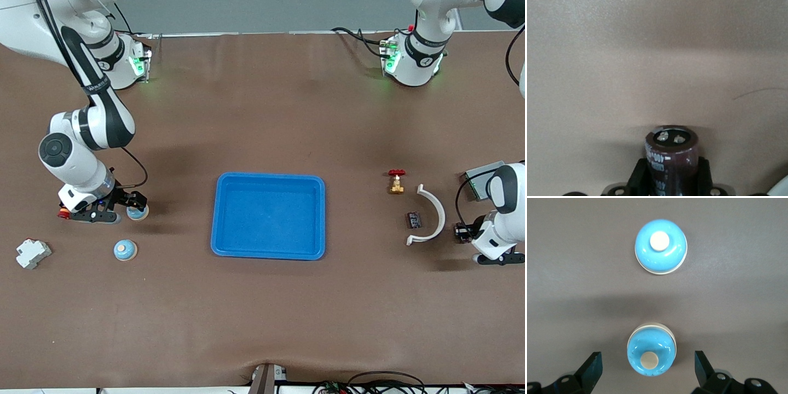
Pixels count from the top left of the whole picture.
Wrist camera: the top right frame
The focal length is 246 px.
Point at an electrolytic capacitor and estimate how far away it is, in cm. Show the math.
Pixel: (672, 166)
Edge pixels: (652, 181), (696, 181)
Apparent span = 696 - 652 = 44 px
True span ≈ 2.5 cm
Depth = focal length × true span / apparent span = 246 × 2.5 / 44 = 14.0 cm
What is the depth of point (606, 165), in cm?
16.0
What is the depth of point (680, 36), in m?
0.134
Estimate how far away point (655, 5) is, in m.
0.129
